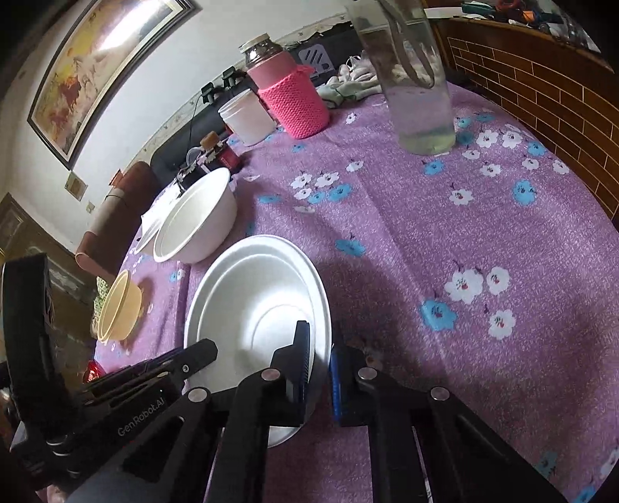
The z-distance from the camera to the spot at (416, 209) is 7.1 inches.
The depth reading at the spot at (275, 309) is 6.7 inches.
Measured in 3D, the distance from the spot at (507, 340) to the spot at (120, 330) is 18.6 inches.
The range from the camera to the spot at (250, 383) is 2.8 inches.
